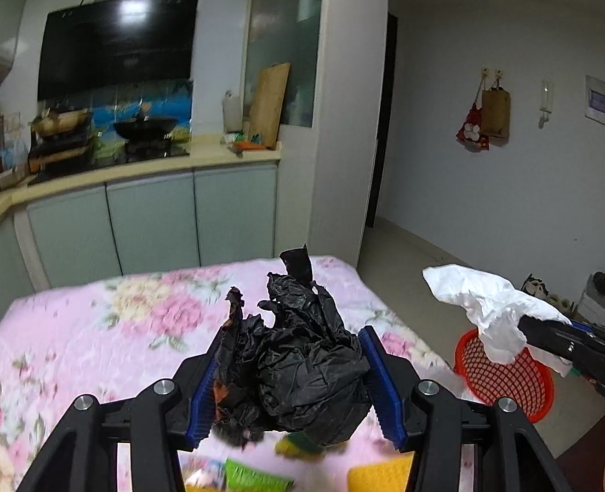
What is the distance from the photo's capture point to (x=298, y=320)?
10.3 cm

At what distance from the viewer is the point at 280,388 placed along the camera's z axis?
2.95 inches

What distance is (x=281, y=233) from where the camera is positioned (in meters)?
1.353

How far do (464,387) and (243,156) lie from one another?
1116mm

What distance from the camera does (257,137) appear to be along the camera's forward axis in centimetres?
128.1

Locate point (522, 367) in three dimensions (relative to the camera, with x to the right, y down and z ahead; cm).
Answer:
(41.0, 21.5, 36.9)

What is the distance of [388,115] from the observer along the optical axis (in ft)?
7.324

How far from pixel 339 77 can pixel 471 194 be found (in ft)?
4.769

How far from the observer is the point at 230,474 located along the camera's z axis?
168 mm

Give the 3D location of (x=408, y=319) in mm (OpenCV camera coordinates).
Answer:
(593, 400, 1459)

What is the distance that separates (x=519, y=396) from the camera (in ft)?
1.156

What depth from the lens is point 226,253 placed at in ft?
4.272

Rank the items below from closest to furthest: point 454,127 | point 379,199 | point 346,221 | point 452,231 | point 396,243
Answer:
1. point 346,221
2. point 454,127
3. point 452,231
4. point 396,243
5. point 379,199

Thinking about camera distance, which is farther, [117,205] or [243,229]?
[243,229]

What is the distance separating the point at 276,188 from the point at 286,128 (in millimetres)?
291

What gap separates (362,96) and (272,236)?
0.786 meters

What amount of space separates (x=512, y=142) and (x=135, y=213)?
2.202 meters

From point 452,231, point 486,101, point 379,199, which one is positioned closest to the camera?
point 486,101

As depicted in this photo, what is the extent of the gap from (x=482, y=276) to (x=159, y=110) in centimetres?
165.5

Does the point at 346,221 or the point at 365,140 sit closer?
the point at 365,140

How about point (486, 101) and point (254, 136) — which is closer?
point (254, 136)

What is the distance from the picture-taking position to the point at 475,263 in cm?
189.5

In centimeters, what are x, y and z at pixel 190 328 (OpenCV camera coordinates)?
(-14.9, 10.9, 34.6)
